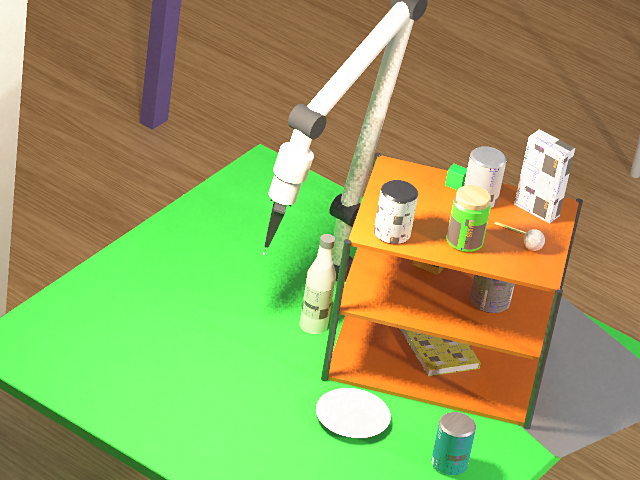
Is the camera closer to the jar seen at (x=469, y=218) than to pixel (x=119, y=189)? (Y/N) Y
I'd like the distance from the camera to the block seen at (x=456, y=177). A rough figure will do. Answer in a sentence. The block seen at (x=456, y=177) is at a depth of 17 feet.
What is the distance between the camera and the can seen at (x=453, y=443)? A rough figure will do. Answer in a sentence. From the lens, the can seen at (x=453, y=443) is about 16 feet away.
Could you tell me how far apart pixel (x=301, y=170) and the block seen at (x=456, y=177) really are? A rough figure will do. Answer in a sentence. Pixel (x=301, y=170) and the block seen at (x=456, y=177) sit about 1 foot from each other.
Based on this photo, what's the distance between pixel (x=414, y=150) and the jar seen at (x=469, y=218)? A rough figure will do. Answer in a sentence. Measured in 3D, the distance from pixel (x=414, y=150) to the jar seen at (x=469, y=218) is 7 feet.
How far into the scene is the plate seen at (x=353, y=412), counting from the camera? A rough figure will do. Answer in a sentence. The camera's distance to the plate seen at (x=353, y=412) comes out to 17 feet.
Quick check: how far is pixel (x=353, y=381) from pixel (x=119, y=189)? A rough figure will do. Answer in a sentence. The straight-line distance between pixel (x=353, y=381) and pixel (x=119, y=189) is 5 feet.
